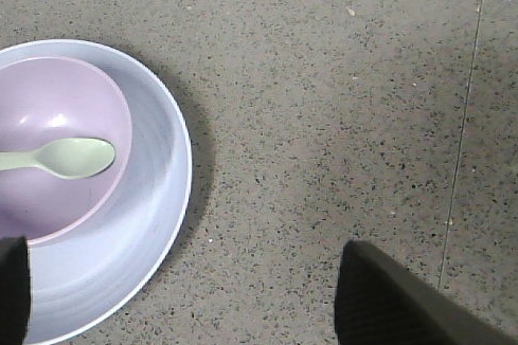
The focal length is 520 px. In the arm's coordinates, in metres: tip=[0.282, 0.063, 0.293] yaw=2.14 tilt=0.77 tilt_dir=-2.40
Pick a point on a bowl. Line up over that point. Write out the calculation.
Bowl: at (34, 102)
Going straight down, the gripper lands at: (243, 331)
Offset right in the image ≈ -0.154 m
Offset up in the image ≈ 0.166 m
Image right, in the arm's axes = (cos(yaw), sin(yaw)) = (cos(2.14), sin(2.14)) = (-0.539, 0.842)
Image up, in the arm's axes = (-sin(yaw), cos(yaw)) = (-0.842, -0.539)
Move = offset right * image right + offset up * image up = -0.154 * (-0.539, 0.842) + 0.166 * (-0.842, -0.539) = (-0.057, -0.219) m
Target = tip + move = (0.282, 0.063) + (-0.057, -0.219) = (0.225, -0.156) m
Distance to move = sqrt((-0.057)^2 + (-0.219)^2) = 0.226 m
Lined up already (within 0.02 m)? 0.226 >= 0.02, so no
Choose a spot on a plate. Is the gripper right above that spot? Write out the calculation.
Plate: at (88, 271)
Going straight down, the gripper lands at: (243, 331)
Offset right in the image ≈ -0.100 m
Offset up in the image ≈ 0.037 m
Image right, in the arm's axes = (cos(yaw), sin(yaw)) = (cos(2.14), sin(2.14)) = (-0.539, 0.842)
Image up, in the arm's axes = (-sin(yaw), cos(yaw)) = (-0.842, -0.539)
Move = offset right * image right + offset up * image up = -0.100 * (-0.539, 0.842) + 0.037 * (-0.842, -0.539) = (0.023, -0.104) m
Target = tip + move = (0.282, 0.063) + (0.023, -0.104) = (0.305, -0.041) m
Distance to move = sqrt(0.023^2 + (-0.104)^2) = 0.107 m
Lined up (within 0.02 m)? 0.107 >= 0.02, so no
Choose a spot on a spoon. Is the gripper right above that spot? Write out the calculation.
Spoon: at (69, 158)
Going straight down, the gripper lands at: (243, 331)
Offset right in the image ≈ -0.121 m
Offset up in the image ≈ 0.118 m
Image right, in the arm's axes = (cos(yaw), sin(yaw)) = (cos(2.14), sin(2.14)) = (-0.539, 0.842)
Image up, in the arm's axes = (-sin(yaw), cos(yaw)) = (-0.842, -0.539)
Move = offset right * image right + offset up * image up = -0.121 * (-0.539, 0.842) + 0.118 * (-0.842, -0.539) = (-0.034, -0.165) m
Target = tip + move = (0.282, 0.063) + (-0.034, -0.165) = (0.248, -0.102) m
Distance to move = sqrt((-0.034)^2 + (-0.165)^2) = 0.168 m
Lined up (within 0.02 m)? 0.168 >= 0.02, so no
